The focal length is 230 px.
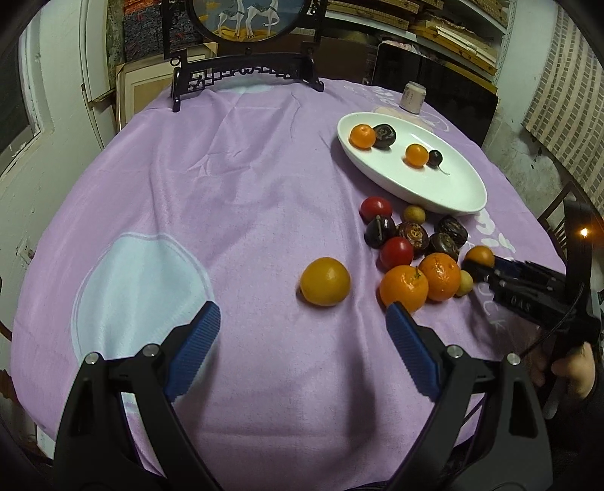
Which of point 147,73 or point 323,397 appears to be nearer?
point 323,397

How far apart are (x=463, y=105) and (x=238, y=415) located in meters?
1.72

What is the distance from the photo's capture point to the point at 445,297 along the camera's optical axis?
170mm

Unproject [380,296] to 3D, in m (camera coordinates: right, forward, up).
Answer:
(0.063, 0.174, -0.045)

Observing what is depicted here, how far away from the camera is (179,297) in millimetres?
155

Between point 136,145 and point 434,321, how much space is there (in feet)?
1.52

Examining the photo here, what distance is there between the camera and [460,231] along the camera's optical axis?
0.22 meters

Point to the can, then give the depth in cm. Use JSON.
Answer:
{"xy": [413, 97], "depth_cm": 50.9}

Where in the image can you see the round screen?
(247, 16)

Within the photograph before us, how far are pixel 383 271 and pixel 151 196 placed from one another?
255mm

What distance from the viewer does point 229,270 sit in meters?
0.18

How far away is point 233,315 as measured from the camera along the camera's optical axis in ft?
0.51

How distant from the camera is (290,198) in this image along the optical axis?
0.24 m

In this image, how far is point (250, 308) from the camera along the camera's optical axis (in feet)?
0.53

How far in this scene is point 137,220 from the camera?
0.20 m

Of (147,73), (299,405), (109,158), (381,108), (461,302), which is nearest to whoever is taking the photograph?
(299,405)

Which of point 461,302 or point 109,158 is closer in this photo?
point 461,302

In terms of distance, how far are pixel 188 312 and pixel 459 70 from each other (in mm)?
1719

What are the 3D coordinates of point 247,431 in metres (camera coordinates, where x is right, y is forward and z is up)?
(-0.033, 0.104, -0.118)
